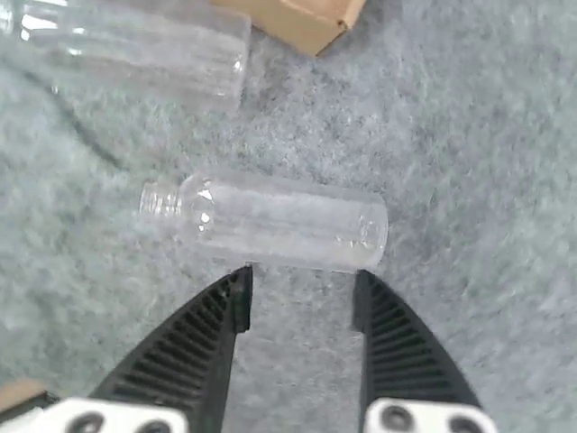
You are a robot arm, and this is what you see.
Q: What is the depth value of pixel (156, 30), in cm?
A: approx. 19.6 centimetres
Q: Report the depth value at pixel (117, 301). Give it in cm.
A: approx. 20.2 centimetres
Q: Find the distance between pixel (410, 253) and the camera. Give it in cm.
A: approx. 23.6 centimetres
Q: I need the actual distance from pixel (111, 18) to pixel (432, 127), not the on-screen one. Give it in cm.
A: approx. 17.5 centimetres
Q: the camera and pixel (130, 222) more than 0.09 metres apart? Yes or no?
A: yes
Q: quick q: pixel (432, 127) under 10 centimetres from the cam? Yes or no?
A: no
